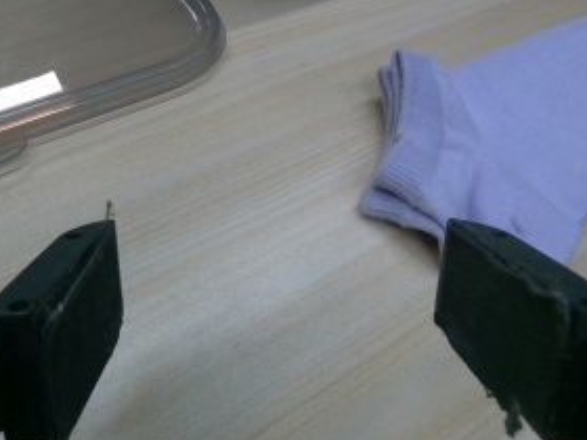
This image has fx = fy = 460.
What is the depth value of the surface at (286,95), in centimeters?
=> 18.9 centimeters or so.
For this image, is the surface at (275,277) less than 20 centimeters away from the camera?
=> yep
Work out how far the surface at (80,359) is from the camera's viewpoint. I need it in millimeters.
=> Depth: 70 millimeters.
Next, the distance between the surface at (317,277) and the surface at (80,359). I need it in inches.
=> roughly 3.5 inches
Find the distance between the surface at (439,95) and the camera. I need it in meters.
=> Its depth is about 0.183 meters.
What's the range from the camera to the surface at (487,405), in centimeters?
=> I'd estimate 13.7 centimeters.
